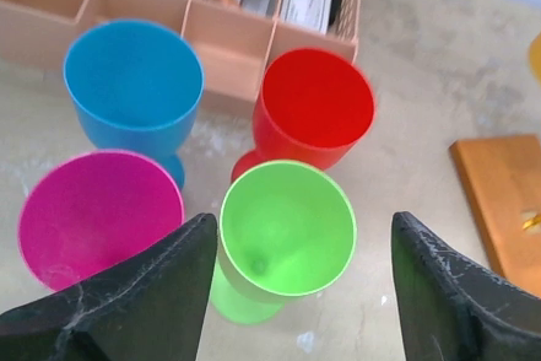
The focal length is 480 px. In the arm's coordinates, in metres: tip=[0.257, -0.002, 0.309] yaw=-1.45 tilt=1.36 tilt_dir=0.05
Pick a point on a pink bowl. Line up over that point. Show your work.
Pink bowl: at (107, 205)
Going straight down, the gripper lands at: (211, 343)
Error right in the picture ≈ -0.084 m
Error up in the picture ≈ 0.066 m
Picture right, in the arm's axes = (cos(yaw), sin(yaw)) = (cos(-1.45), sin(-1.45)) = (0.121, -0.993)
Picture up, in the arm's axes = (-sin(yaw), cos(yaw)) = (0.993, 0.121)
Move = error right × picture right + error up × picture up = -0.084 × (0.121, -0.993) + 0.066 × (0.993, 0.121) = (0.055, 0.091) m
Target = tip + move = (0.257, -0.002) + (0.055, 0.091) = (0.312, 0.089) m
Distance to move = √(0.055² + 0.091²) = 0.106 m
Lined up before moving (within 0.02 m)? 0.106 ≥ 0.02, so no
